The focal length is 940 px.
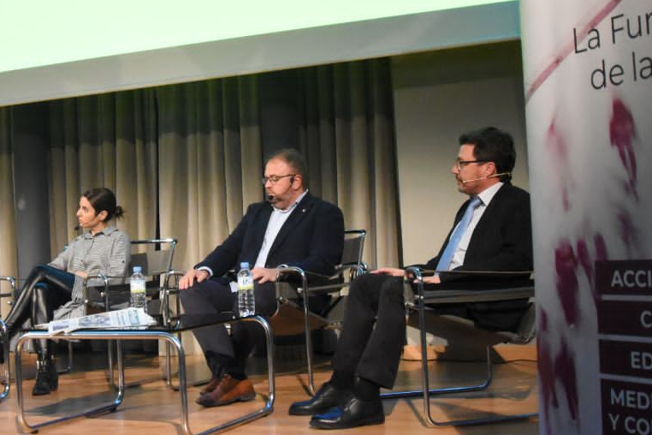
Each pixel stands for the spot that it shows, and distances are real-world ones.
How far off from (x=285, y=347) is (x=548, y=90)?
12.0ft

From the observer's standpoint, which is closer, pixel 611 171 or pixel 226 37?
pixel 611 171

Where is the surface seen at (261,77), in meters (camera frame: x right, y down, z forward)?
(-0.35, -0.75, 5.02)

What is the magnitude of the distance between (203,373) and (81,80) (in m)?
1.59

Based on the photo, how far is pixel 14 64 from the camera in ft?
15.8

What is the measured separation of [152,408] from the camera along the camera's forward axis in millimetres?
3591

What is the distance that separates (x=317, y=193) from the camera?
5124 mm

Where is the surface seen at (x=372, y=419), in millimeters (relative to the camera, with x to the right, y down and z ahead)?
(140, 634, 3050)

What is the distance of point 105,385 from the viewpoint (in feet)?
14.2

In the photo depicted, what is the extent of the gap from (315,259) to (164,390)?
1.02 m

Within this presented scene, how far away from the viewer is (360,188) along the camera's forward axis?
196 inches

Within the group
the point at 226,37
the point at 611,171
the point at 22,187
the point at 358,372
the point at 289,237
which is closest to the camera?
the point at 611,171

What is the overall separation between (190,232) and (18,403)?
235 cm

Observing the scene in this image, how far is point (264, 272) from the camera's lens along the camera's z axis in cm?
338

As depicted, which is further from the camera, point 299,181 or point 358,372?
point 299,181

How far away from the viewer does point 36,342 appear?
4.18 metres

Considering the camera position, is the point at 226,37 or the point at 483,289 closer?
the point at 483,289

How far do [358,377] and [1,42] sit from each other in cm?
293

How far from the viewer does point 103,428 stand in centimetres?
316

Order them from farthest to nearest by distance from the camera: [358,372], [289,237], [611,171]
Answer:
[289,237] → [358,372] → [611,171]

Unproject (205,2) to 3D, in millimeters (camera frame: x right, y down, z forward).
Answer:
(-570, -1024, 4408)

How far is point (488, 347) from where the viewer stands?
357cm

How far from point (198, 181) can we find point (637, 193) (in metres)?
4.04
